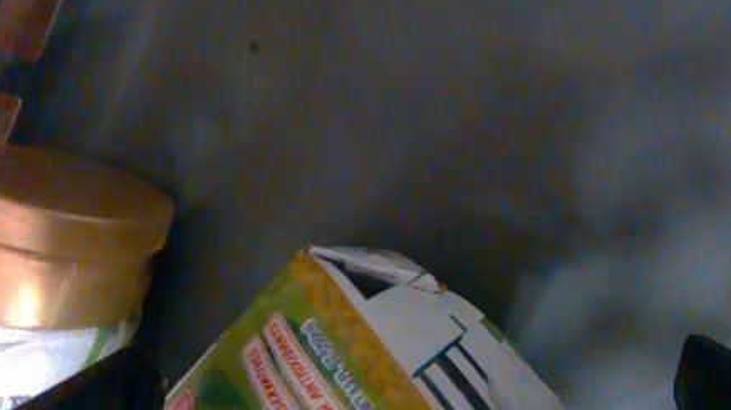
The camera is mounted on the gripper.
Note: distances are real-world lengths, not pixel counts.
What distance is there between the spot at pixel (x=659, y=104) and the spot at pixel (x=294, y=225)? Reply in plain English.
The spot at pixel (x=659, y=104) and the spot at pixel (x=294, y=225) are 9 cm apart.
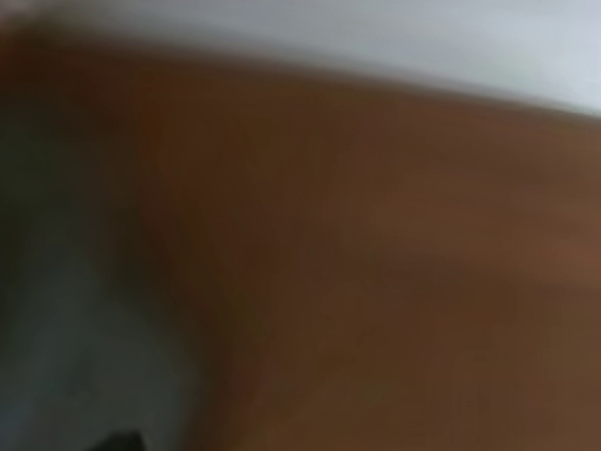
What distance is there between the spot at pixel (x=478, y=282) and the spot at pixel (x=382, y=155)? Reply in plain English.
The spot at pixel (x=478, y=282) and the spot at pixel (x=382, y=155) are 14 cm apart.
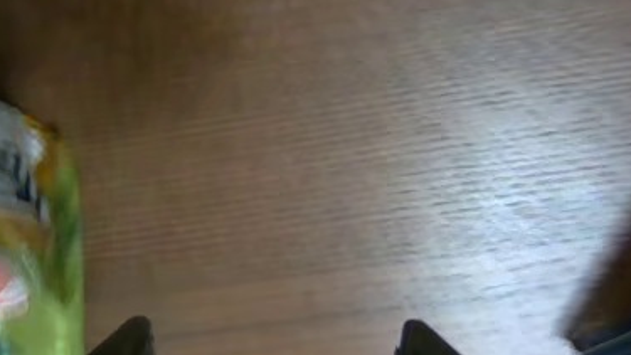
What distance is there between the spot at pixel (x=342, y=202) and the spot at pixel (x=0, y=241)? Reply in plain English.
The spot at pixel (x=342, y=202) and the spot at pixel (x=0, y=241) are 8 cm apart.
